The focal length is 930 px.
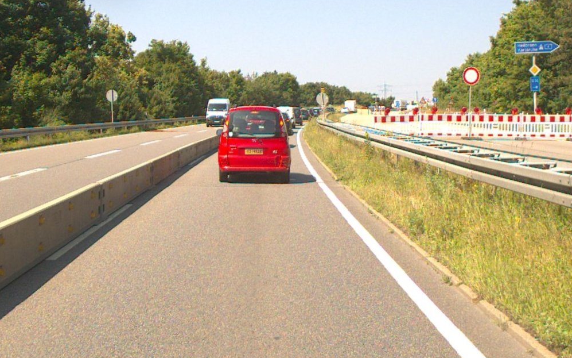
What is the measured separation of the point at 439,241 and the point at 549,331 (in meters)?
3.82

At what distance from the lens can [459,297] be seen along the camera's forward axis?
802 cm

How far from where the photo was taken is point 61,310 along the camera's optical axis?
23.7ft

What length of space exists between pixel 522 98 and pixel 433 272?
228 feet

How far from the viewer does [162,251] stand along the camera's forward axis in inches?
411

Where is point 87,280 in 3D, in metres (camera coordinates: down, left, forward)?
(0.89, 1.82, 8.54)

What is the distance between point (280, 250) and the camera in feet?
34.4

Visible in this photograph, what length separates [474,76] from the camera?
4036cm

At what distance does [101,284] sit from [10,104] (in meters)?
42.6

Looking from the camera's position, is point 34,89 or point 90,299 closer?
point 90,299

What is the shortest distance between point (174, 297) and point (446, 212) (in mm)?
4279

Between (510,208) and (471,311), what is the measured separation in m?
3.06

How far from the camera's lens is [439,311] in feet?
24.4

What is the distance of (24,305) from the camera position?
740 centimetres

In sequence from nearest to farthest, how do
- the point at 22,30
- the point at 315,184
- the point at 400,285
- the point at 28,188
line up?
1. the point at 400,285
2. the point at 28,188
3. the point at 315,184
4. the point at 22,30

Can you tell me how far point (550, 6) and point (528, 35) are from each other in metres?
2.94

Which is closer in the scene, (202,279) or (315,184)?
(202,279)

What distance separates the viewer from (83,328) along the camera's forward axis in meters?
6.70

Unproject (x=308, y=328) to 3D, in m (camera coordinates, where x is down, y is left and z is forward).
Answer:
(1.03, -0.16, 6.77)

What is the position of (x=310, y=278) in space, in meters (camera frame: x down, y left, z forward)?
(0.88, -0.23, 8.75)

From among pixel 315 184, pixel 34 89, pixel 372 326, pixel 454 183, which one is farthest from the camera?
pixel 34 89

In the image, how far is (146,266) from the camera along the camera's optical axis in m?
9.23

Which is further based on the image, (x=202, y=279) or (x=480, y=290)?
(x=202, y=279)
